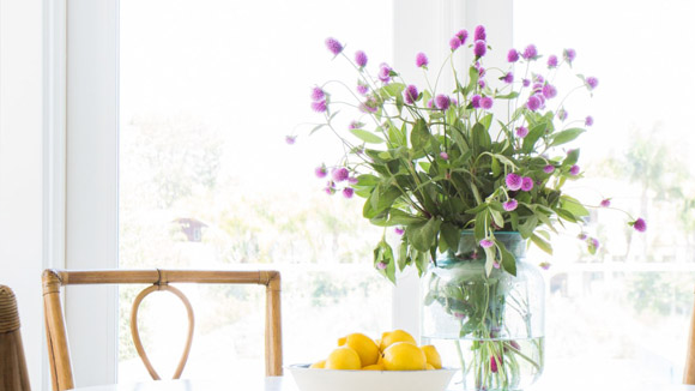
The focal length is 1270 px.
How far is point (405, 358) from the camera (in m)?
1.660
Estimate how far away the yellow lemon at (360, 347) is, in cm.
169.3
